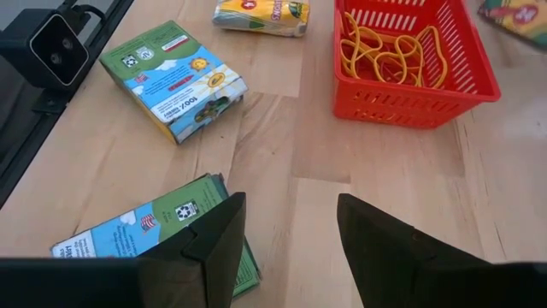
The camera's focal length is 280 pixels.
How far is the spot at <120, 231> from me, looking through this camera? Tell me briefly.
Looks like 16.0 cm.

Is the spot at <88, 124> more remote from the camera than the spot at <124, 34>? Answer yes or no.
No

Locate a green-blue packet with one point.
<162, 231>

